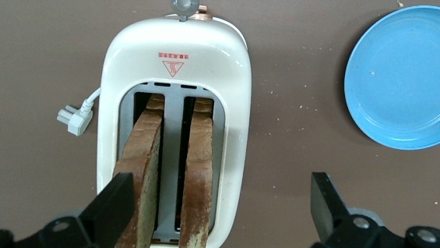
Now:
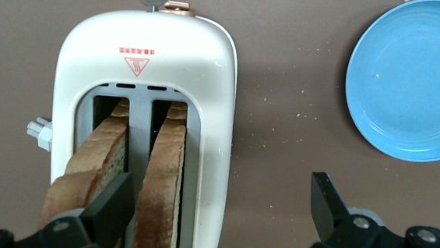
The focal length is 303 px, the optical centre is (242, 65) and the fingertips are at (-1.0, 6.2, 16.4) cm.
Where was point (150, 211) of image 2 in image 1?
[195, 187]
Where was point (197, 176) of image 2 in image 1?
[221, 160]
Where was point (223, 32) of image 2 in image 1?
[237, 33]
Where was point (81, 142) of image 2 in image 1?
[125, 131]
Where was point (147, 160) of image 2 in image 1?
[182, 146]
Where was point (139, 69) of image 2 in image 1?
[175, 71]
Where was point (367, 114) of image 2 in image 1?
[363, 107]
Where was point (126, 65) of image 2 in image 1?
[164, 68]
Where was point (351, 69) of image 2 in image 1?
[350, 67]
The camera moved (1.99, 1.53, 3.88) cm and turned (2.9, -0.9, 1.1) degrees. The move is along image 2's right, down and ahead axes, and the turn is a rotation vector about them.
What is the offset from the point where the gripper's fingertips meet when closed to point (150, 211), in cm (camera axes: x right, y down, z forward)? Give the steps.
Match in image 1: (195, 187)
Lens distortion: small
Corrected for the turn = (195, 187) rotated by (-2.9, 0.9, -1.1) degrees = (201, 206)
Disparity in x = 201 - 150 = 51 px
Pixels from centre = 201 - 242 = -41 px
Depth = (focal length × move right - pixels from centre × move ahead) / disparity = (303 × 1.99 - (-41) × 3.88) / 51 = (602.97 - (-159.08)) / 51 = 762.05 / 51 = 14.9 cm
Right of the camera = (x - centre x) × depth / focal length = (150 - 242) × 14.9 / 303 = -4.5 cm
Down from the camera = (y - centre y) × depth / focal length = (211 - 65) × 14.9 / 303 = 7.2 cm
Offset = (right, down, depth) - fingertips = (-4.5, 7.2, 14.9) - (-1.0, 6.2, 16.4) = (-3.5, 1.0, -1.5) cm
Between the fingers? maybe
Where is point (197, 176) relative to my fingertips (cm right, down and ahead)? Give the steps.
Match in image 1: (221, 160)
Lens distortion: small
Corrected for the turn = (221, 160) rotated by (-2.9, 0.9, -1.1) degrees = (227, 177)
Disparity in x = 227 - 197 = 30 px
Pixels from centre = 227 - 242 = -15 px
Depth = (focal length × move right - pixels from centre × move ahead) / disparity = (303 × 1.99 - (-15) × 3.88) / 30 = (602.97 - (-58.2)) / 30 = 661.17 / 30 = 22.0 cm
Right of the camera = (x - centre x) × depth / focal length = (197 - 242) × 22.0 / 303 = -3.3 cm
Down from the camera = (y - centre y) × depth / focal length = (176 - 65) × 22.0 / 303 = 8.1 cm
Offset = (right, down, depth) - fingertips = (-3.3, 8.1, 22.0) - (-1.0, 6.2, 16.4) = (-2.3, 1.9, 5.6) cm
Between the fingers? no
